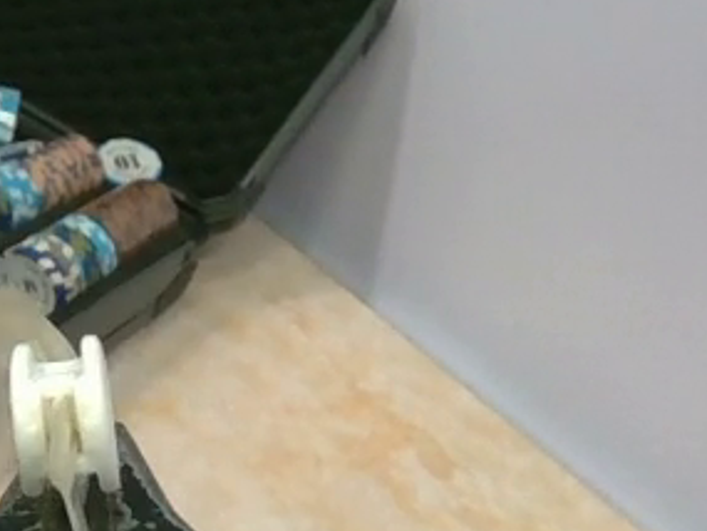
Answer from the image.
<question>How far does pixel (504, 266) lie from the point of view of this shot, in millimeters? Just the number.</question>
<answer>704</answer>
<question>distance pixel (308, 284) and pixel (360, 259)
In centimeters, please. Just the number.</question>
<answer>5.5</answer>
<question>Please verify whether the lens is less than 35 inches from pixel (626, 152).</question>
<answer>Yes</answer>
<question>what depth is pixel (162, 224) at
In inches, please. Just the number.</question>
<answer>23.1</answer>
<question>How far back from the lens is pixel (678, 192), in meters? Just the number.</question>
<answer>0.636</answer>
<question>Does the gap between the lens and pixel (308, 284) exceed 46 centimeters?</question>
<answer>Yes</answer>
